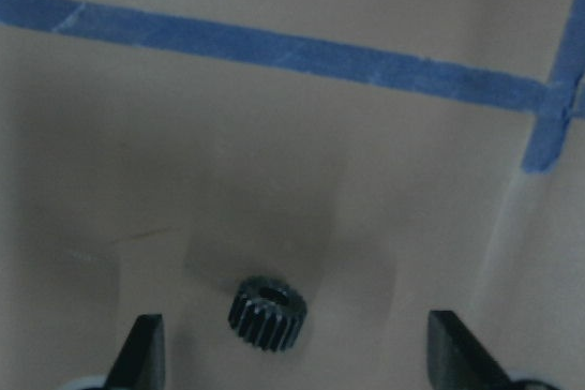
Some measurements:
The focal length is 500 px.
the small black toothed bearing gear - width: 2.2 cm.
